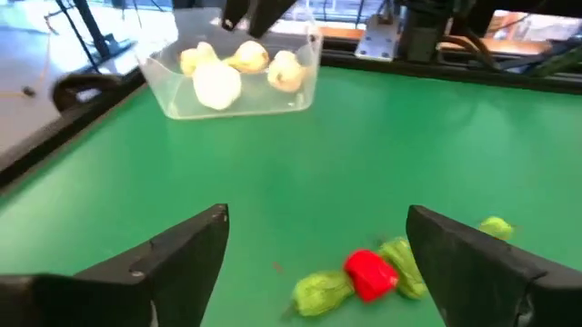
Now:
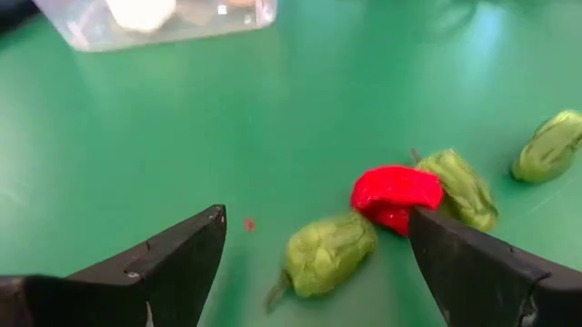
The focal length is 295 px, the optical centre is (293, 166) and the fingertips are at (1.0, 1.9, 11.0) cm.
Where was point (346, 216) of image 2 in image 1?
[336, 271]
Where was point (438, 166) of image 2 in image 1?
[396, 249]
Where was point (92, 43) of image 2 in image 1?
[180, 111]
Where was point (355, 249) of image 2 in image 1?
[338, 294]
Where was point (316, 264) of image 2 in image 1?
[312, 298]
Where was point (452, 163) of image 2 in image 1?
[403, 248]
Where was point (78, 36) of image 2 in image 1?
[171, 105]
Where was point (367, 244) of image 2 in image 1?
[347, 293]
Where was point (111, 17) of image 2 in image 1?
[195, 95]
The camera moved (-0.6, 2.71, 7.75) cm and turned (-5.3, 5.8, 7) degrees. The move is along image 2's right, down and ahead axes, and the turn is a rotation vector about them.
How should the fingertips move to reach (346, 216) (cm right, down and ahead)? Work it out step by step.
Match in image 1: (336, 271)
Lens distortion: small
Corrected for the turn = (336, 271) rotated by (5.3, -5.8, -7) degrees = (315, 236)
Parallax in x = 315 − 346 = -31 px
Pixels from centre = 315 − 293 = 22 px
Depth = (focal length × move right − pixels from centre × move ahead) / parallax = (295 × (-0.6) − 22 × 7.75) / (-31) = (-177 − 170.5) / (-31) = -347.5 / (-31) = 11.2 cm
Right of the camera = (x − centre x) × depth / focal length = (346 − 293) × 11.2 / 295 = 2.0 cm
Down from the camera = (y − centre y) × depth / focal length = (216 − 166) × 11.2 / 295 = 1.9 cm
Offset = (right, down, depth) − fingertips = (2.0, 1.9, 11.2) − (1.0, 1.9, 11.0) = (1.0, 0.0, 0.2) cm
Between the fingers? yes
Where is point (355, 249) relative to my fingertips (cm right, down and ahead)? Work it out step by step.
Match in image 1: (338, 294)
Lens distortion: small
Corrected for the turn = (338, 294) rotated by (5.3, -5.8, -7) degrees = (320, 257)
Parallax in x = 320 − 355 = -35 px
Pixels from centre = 320 − 293 = 27 px
Depth = (focal length × move right − pixels from centre × move ahead) / parallax = (295 × (-0.6) − 27 × 7.75) / (-35) = (-177 − 209.25) / (-35) = -386.25 / (-35) = 11.0 cm
Right of the camera = (x − centre x) × depth / focal length = (355 − 293) × 11.0 / 295 = 2.3 cm
Down from the camera = (y − centre y) × depth / focal length = (249 − 166) × 11.0 / 295 = 3.1 cm
Offset = (right, down, depth) − fingertips = (2.3, 3.1, 11.0) − (1.0, 1.9, 11.0) = (1.3, 1.2, 0.0) cm
Between the fingers? maybe
